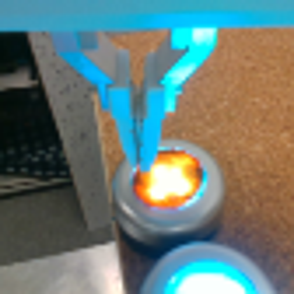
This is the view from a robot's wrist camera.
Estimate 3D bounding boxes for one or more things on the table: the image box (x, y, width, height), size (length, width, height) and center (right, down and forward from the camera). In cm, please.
- round gray light: [112, 140, 112, 108], [6.6, 5.9, 3.9], [1.4, 3.5, 22.6] cm

